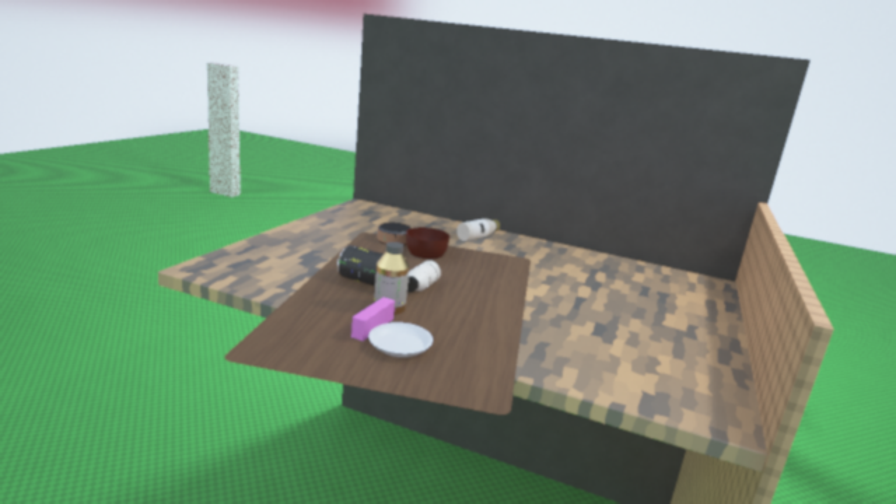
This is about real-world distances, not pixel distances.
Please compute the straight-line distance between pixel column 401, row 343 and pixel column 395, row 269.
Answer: 0.140 meters.
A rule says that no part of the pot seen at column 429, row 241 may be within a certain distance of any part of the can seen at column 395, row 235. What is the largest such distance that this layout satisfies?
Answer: 0.013 meters.
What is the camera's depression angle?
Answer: 19 deg.
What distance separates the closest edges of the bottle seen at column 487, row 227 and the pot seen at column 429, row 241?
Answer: 0.099 meters.
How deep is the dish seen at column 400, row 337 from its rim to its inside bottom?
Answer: 0.012 meters.
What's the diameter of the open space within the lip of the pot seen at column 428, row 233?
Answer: 0.098 meters.
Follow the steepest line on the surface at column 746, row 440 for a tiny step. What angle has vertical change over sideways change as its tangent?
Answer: 1 deg.
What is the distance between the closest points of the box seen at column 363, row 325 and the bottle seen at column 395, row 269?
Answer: 0.010 meters.
